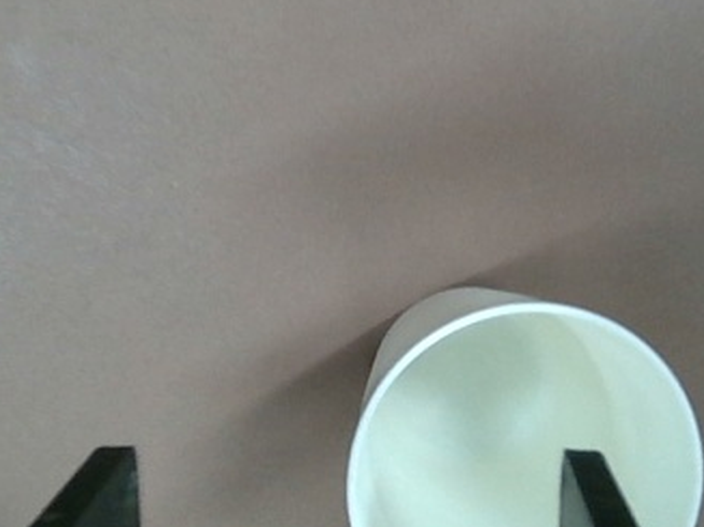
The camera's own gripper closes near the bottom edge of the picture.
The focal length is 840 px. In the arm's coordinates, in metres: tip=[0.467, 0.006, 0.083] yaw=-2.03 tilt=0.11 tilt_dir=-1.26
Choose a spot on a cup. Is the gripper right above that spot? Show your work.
Cup: at (502, 523)
Spot straight below the gripper: (348, 492)
Offset right in the picture ≈ 0.042 m
Offset up in the picture ≈ -0.029 m
Picture right, in the arm's axes = (cos(yaw), sin(yaw)) = (cos(-2.03), sin(-2.03)) = (-0.443, -0.896)
Picture up, in the arm's axes = (-sin(yaw), cos(yaw)) = (0.896, -0.443)
Move = offset right · picture right + offset up · picture up = 0.042 · (-0.443, -0.896) + (-0.029) · (0.896, -0.443) = (-0.045, -0.025) m
Target = tip + move = (0.467, 0.006) + (-0.045, -0.025) = (0.422, -0.019) m
Length of the move = √((-0.045)² + (-0.025)²) = 0.051 m
Lined up (within 0.02 m)? 0.051 ≥ 0.02, so no
